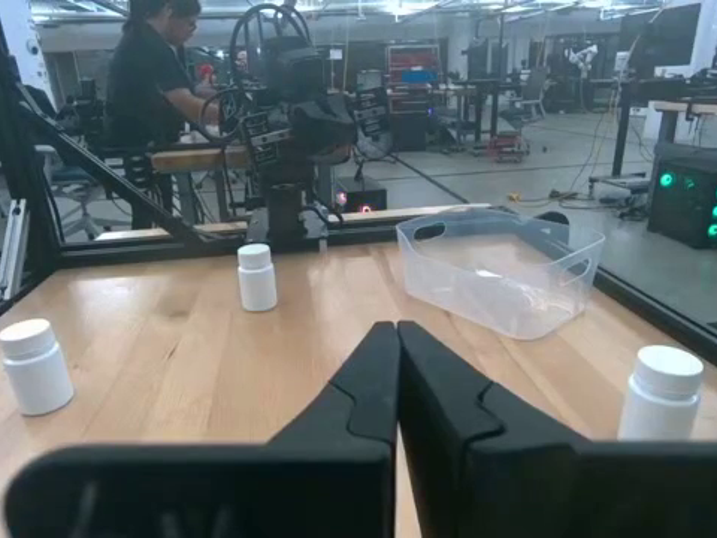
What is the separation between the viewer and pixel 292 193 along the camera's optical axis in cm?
73.5

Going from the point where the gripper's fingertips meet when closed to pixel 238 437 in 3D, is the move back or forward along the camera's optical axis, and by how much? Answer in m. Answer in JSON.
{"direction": "forward", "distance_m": 0.250}

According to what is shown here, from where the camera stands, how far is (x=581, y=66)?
175.94 inches

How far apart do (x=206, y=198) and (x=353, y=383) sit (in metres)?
2.237

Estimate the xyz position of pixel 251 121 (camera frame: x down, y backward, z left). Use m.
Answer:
(-0.162, -0.538, 0.118)

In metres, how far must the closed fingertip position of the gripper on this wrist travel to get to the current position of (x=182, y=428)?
0.316

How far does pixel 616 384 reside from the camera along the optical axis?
0.402m

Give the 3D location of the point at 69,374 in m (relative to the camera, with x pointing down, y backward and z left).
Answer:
(0.098, -0.449, 0.270)

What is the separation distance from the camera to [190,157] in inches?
75.11

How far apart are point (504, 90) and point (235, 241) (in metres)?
4.438

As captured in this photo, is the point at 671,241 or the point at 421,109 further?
the point at 421,109

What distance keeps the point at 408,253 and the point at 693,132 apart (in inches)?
162.75

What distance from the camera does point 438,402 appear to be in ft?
0.239

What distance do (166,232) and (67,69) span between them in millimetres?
3520

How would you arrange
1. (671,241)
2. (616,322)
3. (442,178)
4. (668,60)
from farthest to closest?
(442,178) → (671,241) → (668,60) → (616,322)

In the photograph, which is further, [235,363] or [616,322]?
[616,322]

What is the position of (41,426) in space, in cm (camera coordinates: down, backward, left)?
(12.5, -37.9, 25.1)

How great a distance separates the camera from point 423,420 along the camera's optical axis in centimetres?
8.3

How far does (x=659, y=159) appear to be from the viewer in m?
3.388

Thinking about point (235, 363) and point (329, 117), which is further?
point (329, 117)

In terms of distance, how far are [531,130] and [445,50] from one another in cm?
120.0

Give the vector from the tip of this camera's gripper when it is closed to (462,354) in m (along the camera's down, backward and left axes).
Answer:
(0.061, -0.348, -0.088)

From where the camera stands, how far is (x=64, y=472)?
35 mm

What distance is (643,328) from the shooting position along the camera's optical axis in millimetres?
491

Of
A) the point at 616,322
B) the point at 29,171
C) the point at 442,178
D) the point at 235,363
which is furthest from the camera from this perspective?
the point at 442,178

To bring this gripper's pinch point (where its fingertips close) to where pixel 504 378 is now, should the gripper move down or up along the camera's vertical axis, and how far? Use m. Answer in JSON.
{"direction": "down", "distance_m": 0.074}

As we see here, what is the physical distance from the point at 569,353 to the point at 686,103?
258.3cm
